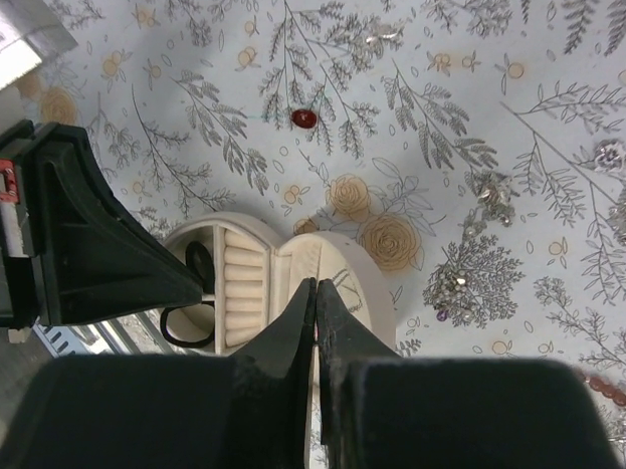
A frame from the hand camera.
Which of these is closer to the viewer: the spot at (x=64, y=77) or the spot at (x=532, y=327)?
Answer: The spot at (x=532, y=327).
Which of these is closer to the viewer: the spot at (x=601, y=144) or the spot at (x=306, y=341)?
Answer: The spot at (x=306, y=341).
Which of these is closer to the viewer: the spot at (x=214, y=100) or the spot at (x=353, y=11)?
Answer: The spot at (x=353, y=11).
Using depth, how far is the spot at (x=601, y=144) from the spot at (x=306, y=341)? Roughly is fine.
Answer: About 9 inches.
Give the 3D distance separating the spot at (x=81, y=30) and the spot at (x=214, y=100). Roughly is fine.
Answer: About 5 inches.
